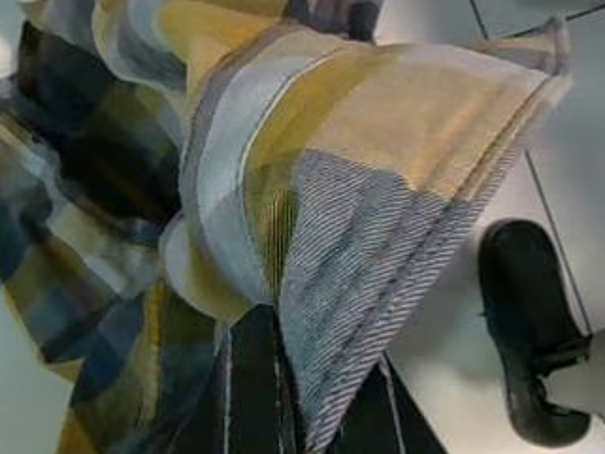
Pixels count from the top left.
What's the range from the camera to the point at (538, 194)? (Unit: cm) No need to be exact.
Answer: about 69 cm
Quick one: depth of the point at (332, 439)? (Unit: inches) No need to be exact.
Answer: about 3 in
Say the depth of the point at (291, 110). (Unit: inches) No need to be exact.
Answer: about 4 in
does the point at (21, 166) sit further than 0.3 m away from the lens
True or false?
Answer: true
